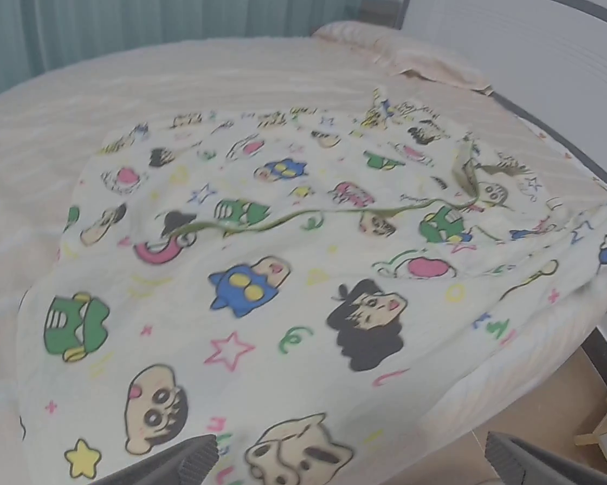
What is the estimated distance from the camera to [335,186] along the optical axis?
11.24 inches

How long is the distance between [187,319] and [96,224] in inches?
5.41

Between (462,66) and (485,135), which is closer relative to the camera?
(485,135)

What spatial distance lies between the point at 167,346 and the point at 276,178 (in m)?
0.19

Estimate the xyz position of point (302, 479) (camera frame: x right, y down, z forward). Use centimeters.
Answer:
(-0.5, 12.3, 11.6)

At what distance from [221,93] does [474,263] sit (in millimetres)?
479

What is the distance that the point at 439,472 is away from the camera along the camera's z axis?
1.316 feet

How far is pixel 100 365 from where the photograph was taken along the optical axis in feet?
0.46

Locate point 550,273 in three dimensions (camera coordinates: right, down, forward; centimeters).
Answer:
(22.1, 1.7, 19.5)

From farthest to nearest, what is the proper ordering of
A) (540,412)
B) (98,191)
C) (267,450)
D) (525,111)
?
(525,111) → (540,412) → (98,191) → (267,450)

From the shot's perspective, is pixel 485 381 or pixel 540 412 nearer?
pixel 485 381

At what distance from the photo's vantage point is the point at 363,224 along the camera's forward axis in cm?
22.8

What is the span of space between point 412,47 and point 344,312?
0.93m

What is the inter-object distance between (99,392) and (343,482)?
15.3cm

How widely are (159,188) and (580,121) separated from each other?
1.03m

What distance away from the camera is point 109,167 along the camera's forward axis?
289mm

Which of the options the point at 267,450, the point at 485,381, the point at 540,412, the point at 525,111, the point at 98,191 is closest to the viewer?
the point at 267,450

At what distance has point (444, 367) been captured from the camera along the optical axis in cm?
15.6

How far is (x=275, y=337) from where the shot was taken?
162 millimetres

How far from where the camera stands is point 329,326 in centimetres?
16.9

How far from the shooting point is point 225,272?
190mm

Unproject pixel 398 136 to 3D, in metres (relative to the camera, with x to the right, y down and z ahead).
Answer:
(0.135, -0.162, 0.401)

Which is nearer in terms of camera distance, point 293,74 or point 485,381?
point 485,381
